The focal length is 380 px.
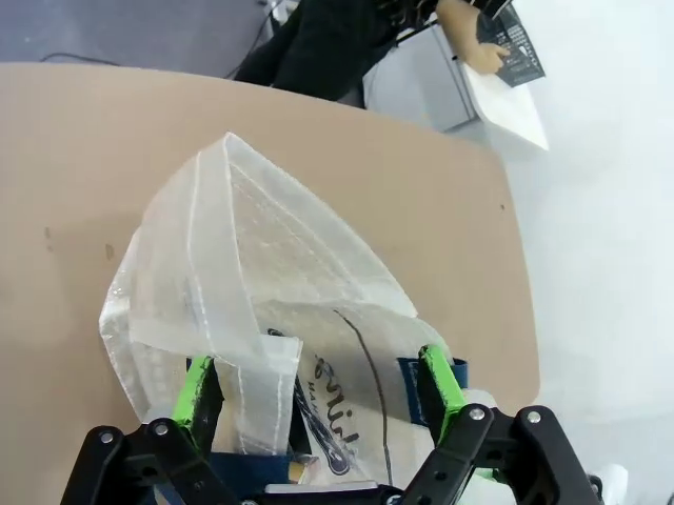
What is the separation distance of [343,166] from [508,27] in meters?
0.964

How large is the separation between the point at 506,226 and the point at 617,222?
680 mm

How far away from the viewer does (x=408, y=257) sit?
543 mm

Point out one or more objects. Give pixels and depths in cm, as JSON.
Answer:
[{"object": "calculator", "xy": [516, 54], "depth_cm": 97.4}]

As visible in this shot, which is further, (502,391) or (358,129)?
(502,391)

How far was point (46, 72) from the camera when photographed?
24.9 cm

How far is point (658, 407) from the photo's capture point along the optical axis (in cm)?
98.2

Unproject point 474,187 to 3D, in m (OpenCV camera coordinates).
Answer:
(0.262, -0.169, 0.725)

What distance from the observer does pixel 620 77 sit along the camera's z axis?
100.2 centimetres

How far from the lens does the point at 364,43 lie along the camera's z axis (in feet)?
2.552

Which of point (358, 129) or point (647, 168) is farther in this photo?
point (647, 168)

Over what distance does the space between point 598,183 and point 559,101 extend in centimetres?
35.9

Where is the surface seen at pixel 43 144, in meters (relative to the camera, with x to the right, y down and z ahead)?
(-0.269, -0.113, 0.251)

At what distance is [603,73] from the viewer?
1.048m

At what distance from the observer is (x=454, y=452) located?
0.085m

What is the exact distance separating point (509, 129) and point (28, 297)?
3.793ft

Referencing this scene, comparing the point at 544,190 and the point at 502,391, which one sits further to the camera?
the point at 544,190

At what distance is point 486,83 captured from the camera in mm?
964
